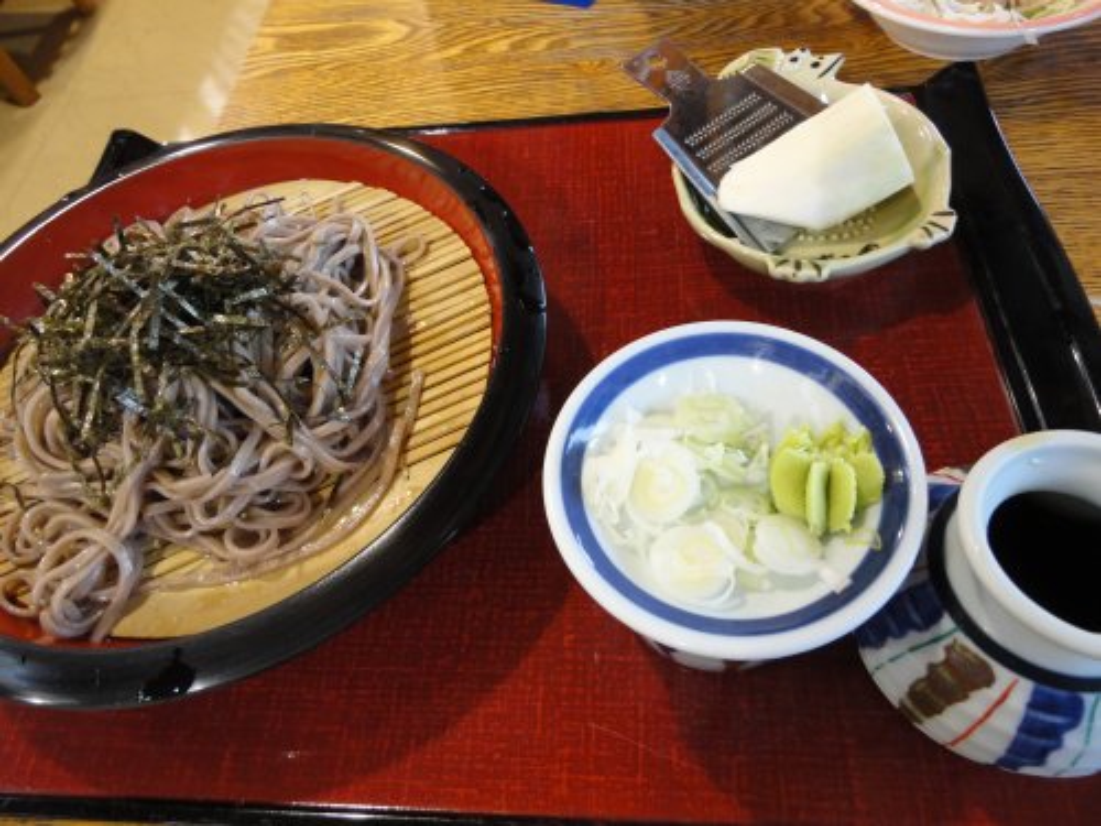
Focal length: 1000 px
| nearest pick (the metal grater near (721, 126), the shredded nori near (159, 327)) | shredded nori |
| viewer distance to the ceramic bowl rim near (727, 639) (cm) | 26.9 |
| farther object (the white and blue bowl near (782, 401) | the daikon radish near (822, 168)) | daikon radish |
